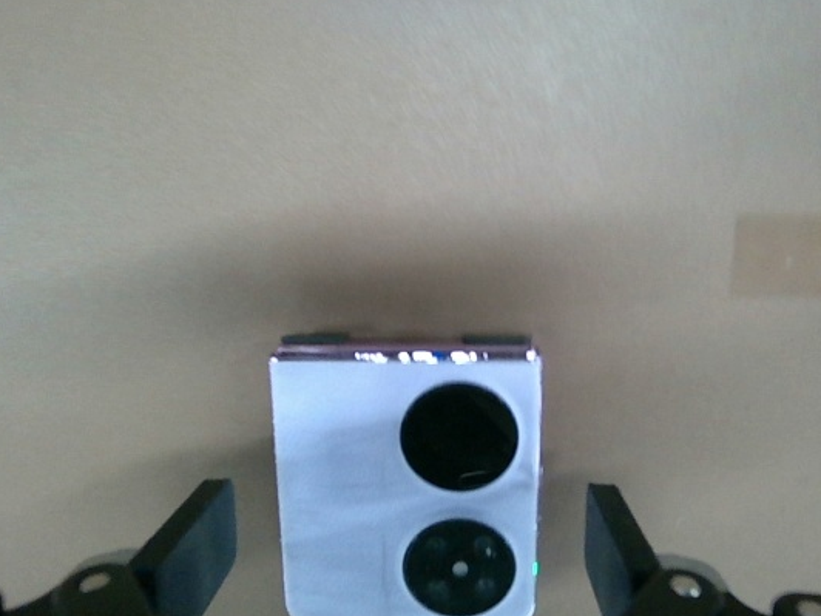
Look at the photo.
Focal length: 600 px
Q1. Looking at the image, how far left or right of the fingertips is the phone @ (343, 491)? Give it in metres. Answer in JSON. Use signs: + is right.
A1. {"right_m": -0.016}

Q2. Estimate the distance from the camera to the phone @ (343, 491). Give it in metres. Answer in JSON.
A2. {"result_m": 0.143}

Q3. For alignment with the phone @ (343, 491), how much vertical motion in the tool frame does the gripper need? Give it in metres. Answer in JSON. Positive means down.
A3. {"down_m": -0.011}

